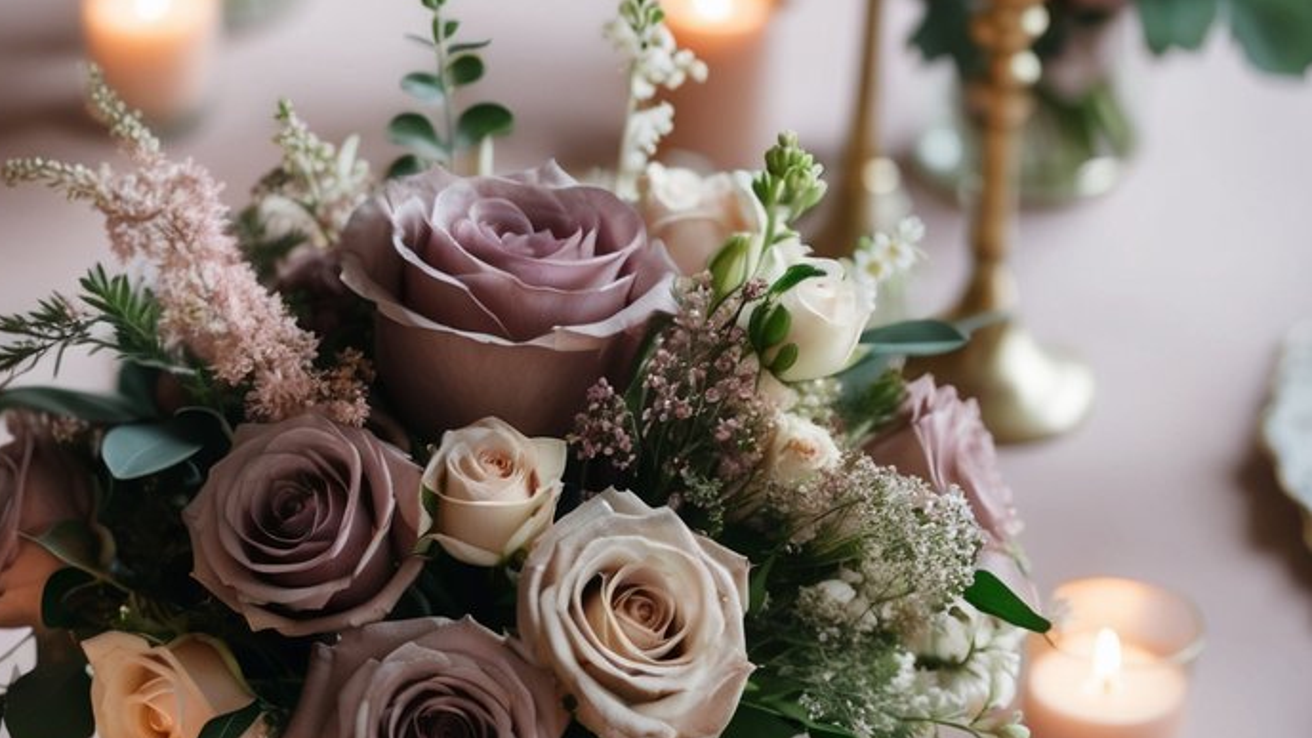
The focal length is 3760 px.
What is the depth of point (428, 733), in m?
0.979
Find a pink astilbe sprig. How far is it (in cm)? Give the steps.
Pixel: (195, 267)
Edge pixels: (88, 77), (348, 420)
Size in the image = √((348 − 88)² + (420 − 77)²) = 430 px
Actual size ≈ 11.5 cm
Depth = focal length × actual size / size in the image = 3760 × 11.5 / 430 = 100.6 cm
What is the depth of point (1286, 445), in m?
1.302
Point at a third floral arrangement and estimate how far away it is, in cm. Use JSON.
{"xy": [485, 531], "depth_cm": 99.2}
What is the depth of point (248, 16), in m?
1.545
